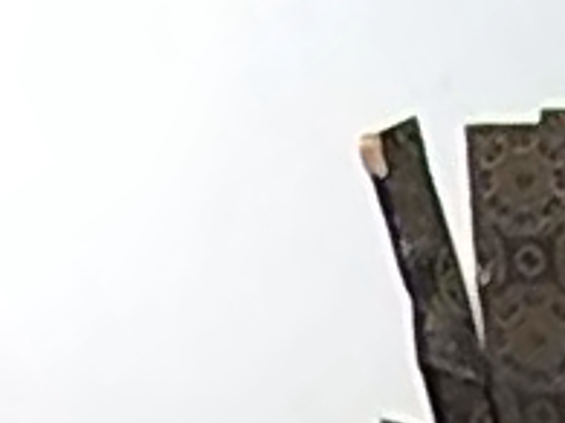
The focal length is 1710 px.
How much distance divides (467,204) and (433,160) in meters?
0.033

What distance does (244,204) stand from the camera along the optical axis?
108.0 cm

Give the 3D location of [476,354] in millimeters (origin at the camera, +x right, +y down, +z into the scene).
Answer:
(115, 85, 1008)

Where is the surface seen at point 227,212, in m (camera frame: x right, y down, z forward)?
(-0.035, 0.001, 1.089)

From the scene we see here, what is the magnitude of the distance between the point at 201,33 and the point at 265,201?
11.3 cm

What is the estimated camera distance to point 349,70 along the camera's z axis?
1016mm

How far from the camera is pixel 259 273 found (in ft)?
3.543

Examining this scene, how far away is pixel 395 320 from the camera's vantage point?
40.40 inches

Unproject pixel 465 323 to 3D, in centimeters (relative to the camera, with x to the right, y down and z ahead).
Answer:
(10.8, 6.6, 100.8)

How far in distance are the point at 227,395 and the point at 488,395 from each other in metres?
0.189

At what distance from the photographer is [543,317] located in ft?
3.245

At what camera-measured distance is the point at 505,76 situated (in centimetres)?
96.7

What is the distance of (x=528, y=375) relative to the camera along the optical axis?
996 mm

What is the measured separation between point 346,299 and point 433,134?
0.394ft

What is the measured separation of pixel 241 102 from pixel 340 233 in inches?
4.15

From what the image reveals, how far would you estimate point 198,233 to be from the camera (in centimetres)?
110.2

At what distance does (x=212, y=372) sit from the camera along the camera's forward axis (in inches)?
43.86
